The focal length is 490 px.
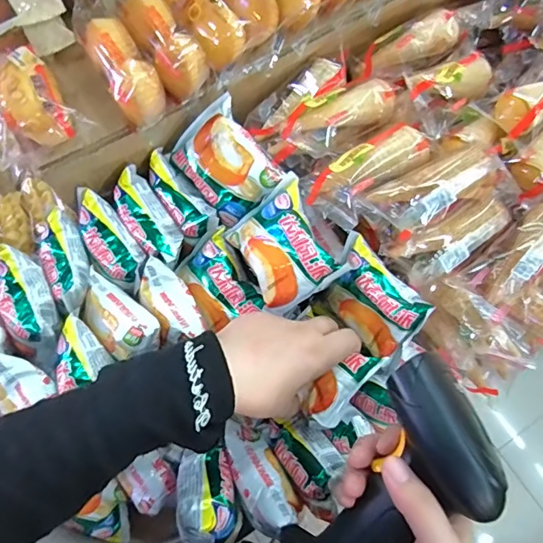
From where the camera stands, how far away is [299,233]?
1.218ft

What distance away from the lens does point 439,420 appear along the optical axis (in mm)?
265

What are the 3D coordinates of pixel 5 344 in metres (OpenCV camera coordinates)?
(-0.218, 0.059, 0.399)

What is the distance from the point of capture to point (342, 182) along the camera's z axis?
15.59 inches

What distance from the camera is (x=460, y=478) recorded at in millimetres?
262

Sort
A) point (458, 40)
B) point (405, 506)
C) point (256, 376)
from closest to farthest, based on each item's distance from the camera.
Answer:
point (405, 506)
point (256, 376)
point (458, 40)

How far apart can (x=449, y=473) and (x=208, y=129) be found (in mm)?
308

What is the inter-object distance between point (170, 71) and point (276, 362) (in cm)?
24.2

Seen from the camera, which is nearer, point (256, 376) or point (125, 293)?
point (256, 376)

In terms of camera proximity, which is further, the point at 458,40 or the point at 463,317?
the point at 458,40

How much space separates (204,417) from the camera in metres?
0.283

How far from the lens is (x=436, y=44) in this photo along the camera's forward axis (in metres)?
0.468

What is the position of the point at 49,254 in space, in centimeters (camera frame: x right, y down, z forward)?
(-18.7, -1.4, 41.1)

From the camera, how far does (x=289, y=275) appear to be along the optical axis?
0.372 m

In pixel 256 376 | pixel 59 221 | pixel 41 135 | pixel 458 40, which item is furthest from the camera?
pixel 458 40

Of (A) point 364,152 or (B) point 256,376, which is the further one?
(A) point 364,152

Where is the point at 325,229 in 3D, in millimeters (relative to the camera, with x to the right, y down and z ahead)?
(52, -40, 465)

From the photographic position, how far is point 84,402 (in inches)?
11.01

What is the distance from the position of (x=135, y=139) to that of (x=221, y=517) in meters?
0.305

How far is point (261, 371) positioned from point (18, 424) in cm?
14.0

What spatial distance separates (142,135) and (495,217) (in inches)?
11.97

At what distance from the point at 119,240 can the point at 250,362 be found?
0.598 feet

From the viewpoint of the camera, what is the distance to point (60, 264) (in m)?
0.406
